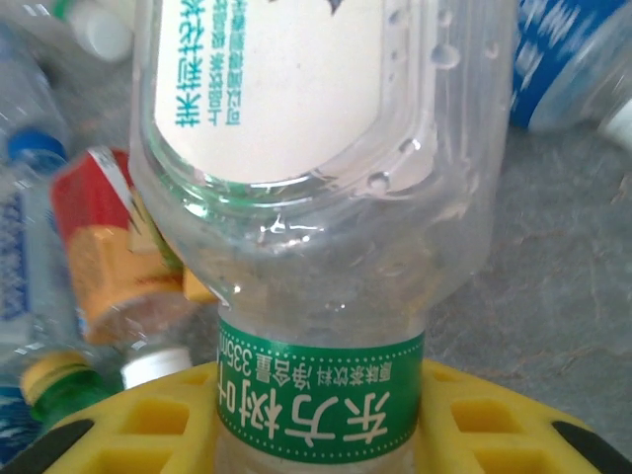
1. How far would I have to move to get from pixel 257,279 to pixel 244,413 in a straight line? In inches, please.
About 0.9 inches, straight-line.
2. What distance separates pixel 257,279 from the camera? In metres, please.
0.064 metres or so.
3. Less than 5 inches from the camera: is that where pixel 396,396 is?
yes
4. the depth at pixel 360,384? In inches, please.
Around 2.4 inches.
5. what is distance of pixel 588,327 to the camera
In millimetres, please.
157 millimetres from the camera.
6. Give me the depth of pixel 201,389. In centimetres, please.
Somewhere near 7.5 centimetres.
